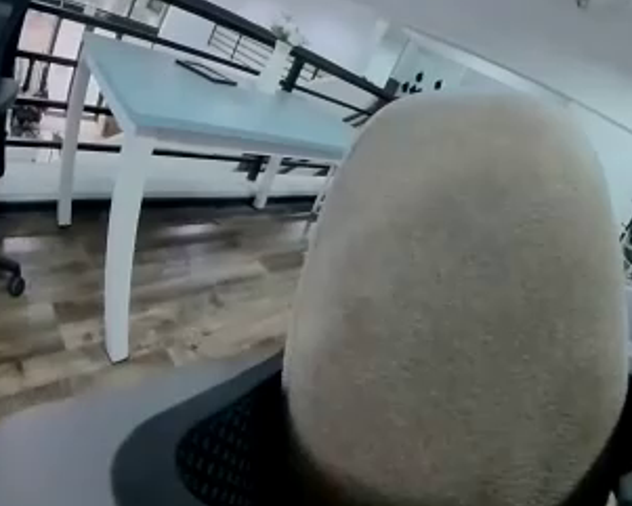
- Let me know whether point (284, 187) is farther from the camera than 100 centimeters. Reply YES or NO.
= YES.
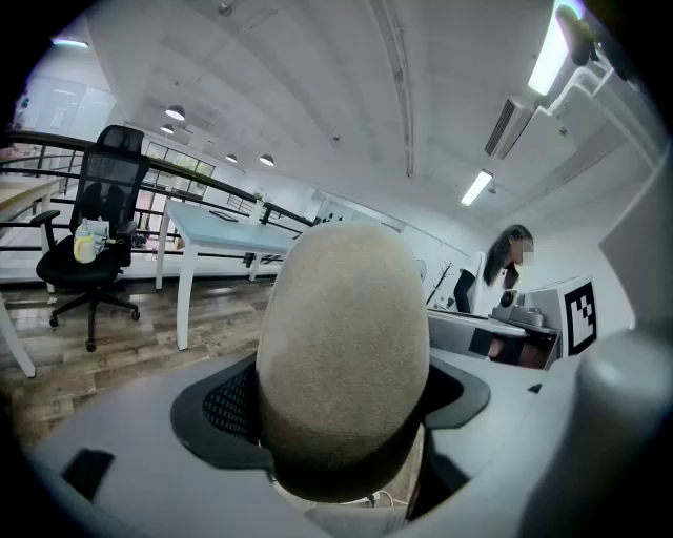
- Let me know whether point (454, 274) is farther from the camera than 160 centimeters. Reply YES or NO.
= YES.
